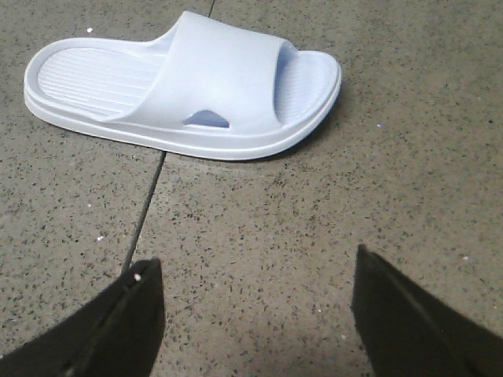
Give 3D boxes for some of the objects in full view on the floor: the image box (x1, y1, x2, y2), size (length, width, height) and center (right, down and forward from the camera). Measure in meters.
1. white slide sandal: [24, 11, 342, 160], [0.228, 0.091, 0.057], [-0.054, -0.075, 0.278] m

